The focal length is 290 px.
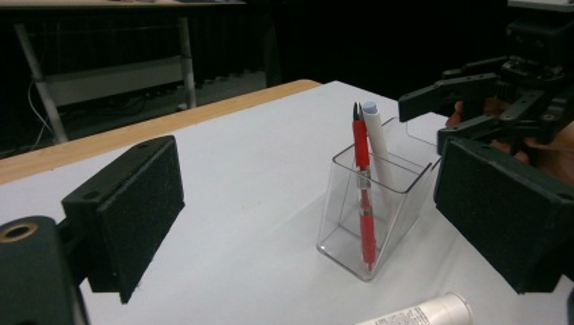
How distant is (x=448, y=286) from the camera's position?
0.858ft

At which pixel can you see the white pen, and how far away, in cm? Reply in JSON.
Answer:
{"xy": [378, 142], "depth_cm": 24.9}

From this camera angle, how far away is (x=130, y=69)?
5.564 ft

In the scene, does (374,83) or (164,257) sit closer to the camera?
(164,257)

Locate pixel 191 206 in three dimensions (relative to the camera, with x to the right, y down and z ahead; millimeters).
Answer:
(-106, 49, 327)

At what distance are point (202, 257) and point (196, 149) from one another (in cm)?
19.3

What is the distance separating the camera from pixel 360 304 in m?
0.243

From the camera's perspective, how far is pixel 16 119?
57.52 inches

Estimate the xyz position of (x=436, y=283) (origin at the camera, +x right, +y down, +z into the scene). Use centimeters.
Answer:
(13.5, 10.9, 26.3)

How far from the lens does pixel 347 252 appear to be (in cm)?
26.1

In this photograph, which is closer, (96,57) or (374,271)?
(374,271)

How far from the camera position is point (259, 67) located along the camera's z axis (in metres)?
2.827

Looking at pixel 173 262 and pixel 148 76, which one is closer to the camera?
pixel 173 262

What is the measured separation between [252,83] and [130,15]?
5.099 ft

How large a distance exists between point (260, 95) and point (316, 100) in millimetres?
138

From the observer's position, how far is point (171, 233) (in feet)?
0.959

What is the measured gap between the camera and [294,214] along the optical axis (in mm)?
326

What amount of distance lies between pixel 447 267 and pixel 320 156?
21.7cm
